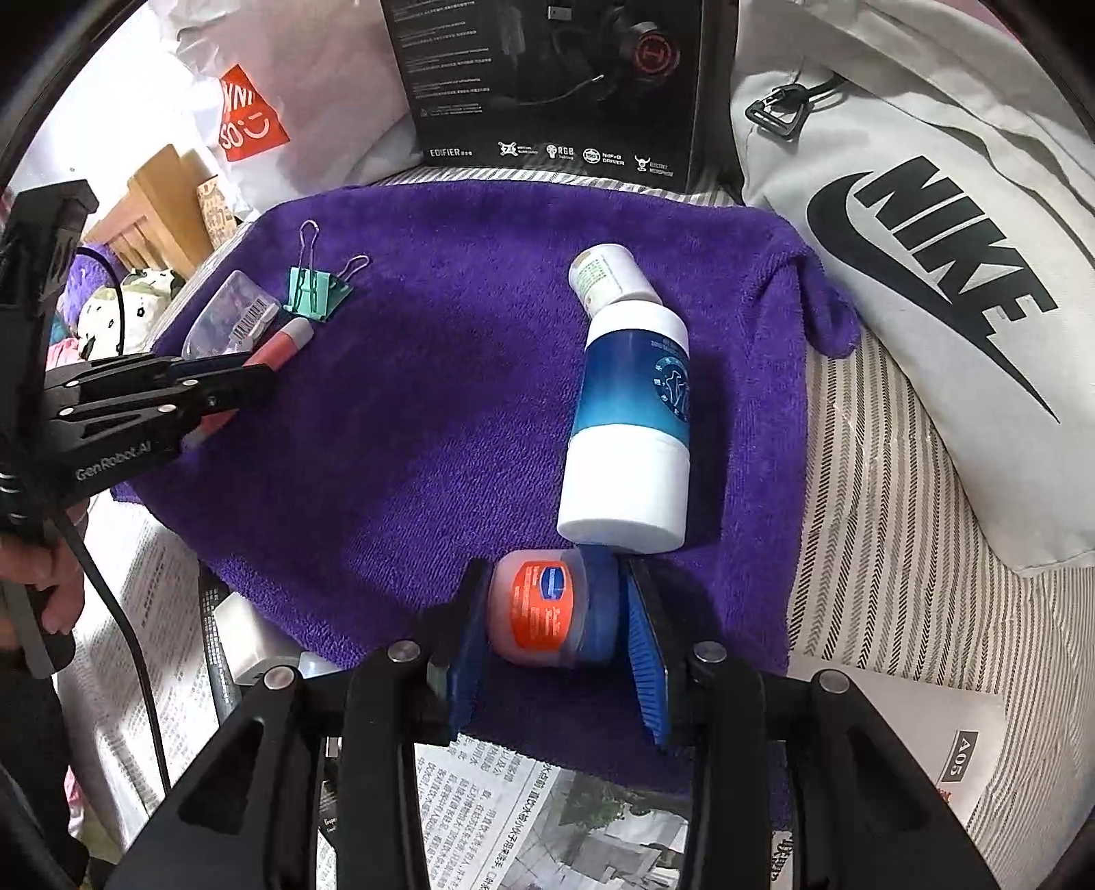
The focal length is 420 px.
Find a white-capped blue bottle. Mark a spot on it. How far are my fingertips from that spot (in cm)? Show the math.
Where the fingertips would meet: at (560, 581), depth ~ 12.9 cm
White-capped blue bottle: at (625, 483), depth ~ 10.2 cm
Ahead = object depth - fingertip depth = 10.2 - 12.9 = -2.7 cm
Right of the fingertips ~ 1.6 cm
Down from the fingertips ~ -3.2 cm
Total distance = sqrt(ahead**2 + right**2 + down**2) = sqrt((-2.7)**2 + 1.6**2 + (-3.2)**2) = 4.5 cm
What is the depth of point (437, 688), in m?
0.069
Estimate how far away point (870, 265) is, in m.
0.131
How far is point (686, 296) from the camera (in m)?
0.167
